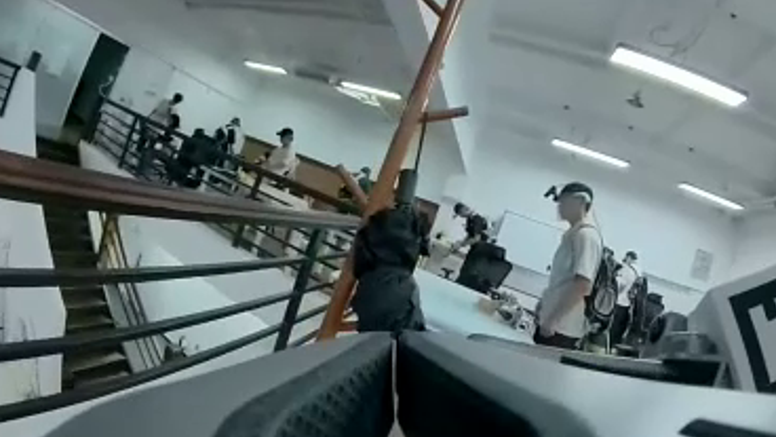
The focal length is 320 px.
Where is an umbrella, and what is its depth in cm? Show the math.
Location: (389, 273)
Edges: (353, 272), (414, 269)
Apparent span = √((414 − 353)² + (272 − 269)²) = 61 px
True span ≈ 10.1 cm
Distance = focal length × true span ÷ apparent span = 320 × 10.1 ÷ 61 = 53.0 cm
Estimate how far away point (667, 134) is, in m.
4.140
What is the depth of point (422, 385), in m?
0.089
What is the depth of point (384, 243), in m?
0.497
